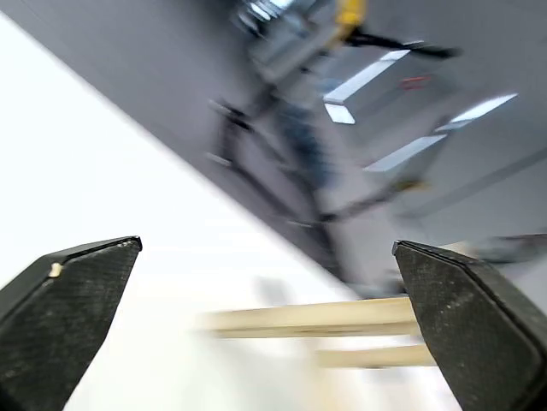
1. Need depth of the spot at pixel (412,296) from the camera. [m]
That's 0.091 metres.
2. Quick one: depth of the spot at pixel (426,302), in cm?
It's about 8.2 centimetres away.
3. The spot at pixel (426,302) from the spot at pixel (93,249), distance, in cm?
Approximately 10.1 centimetres.
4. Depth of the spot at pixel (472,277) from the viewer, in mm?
I'd say 64 millimetres.
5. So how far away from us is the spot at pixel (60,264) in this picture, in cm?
6.2 centimetres from the camera.
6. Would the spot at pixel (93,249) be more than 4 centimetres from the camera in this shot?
yes
